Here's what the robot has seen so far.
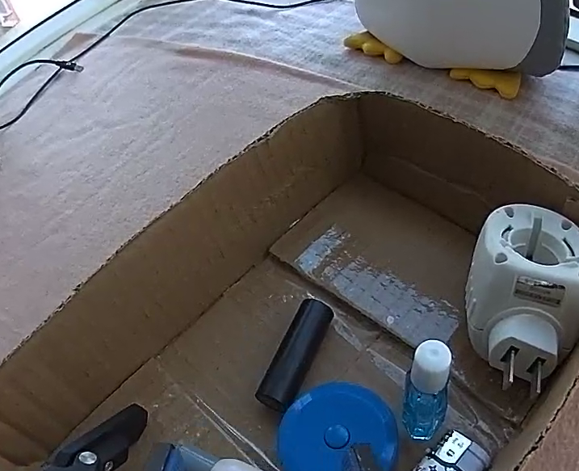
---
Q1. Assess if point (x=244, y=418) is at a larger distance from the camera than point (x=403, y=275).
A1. no

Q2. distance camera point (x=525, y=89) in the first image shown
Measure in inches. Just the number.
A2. 13.8

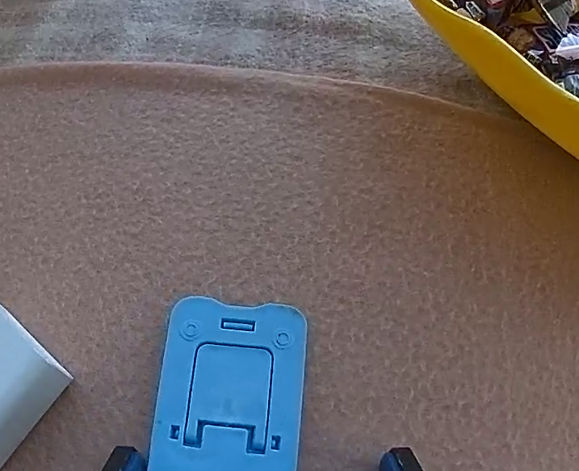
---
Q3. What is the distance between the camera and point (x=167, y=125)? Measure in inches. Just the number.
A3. 6.5

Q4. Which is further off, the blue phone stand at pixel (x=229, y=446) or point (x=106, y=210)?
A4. point (x=106, y=210)

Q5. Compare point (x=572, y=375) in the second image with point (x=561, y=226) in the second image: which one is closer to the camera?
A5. point (x=572, y=375) in the second image

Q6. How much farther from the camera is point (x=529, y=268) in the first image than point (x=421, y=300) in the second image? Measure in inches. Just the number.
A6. 1.3

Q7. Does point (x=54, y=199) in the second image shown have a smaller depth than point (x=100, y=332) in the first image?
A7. yes

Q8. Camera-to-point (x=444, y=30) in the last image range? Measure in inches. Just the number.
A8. 5.6

